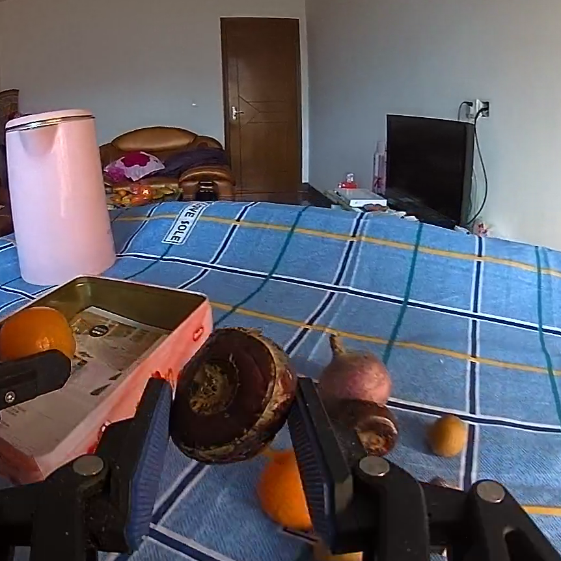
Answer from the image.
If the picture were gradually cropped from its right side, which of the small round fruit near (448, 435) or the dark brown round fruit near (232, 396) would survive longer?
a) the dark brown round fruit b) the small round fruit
a
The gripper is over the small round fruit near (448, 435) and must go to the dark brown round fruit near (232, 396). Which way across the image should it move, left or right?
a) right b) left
b
